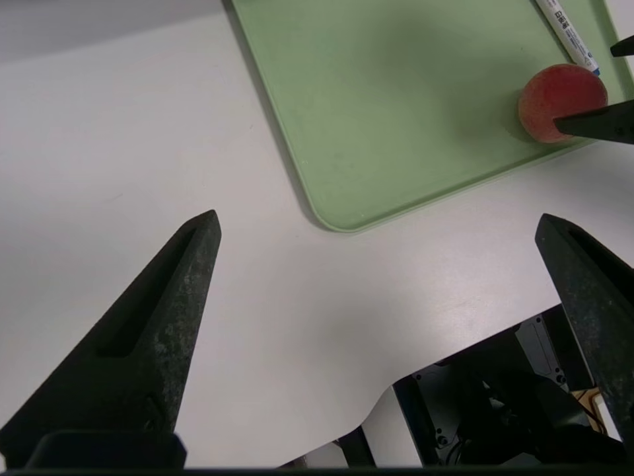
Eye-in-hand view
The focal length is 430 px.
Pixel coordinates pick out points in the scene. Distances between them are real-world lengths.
the point at (535, 157) to the point at (110, 29) dist = 41 cm
depth of the point at (378, 354) = 38 cm
viewer distance to the point at (312, 208) = 38 cm
the point at (378, 354) → the point at (589, 274) length = 31 cm
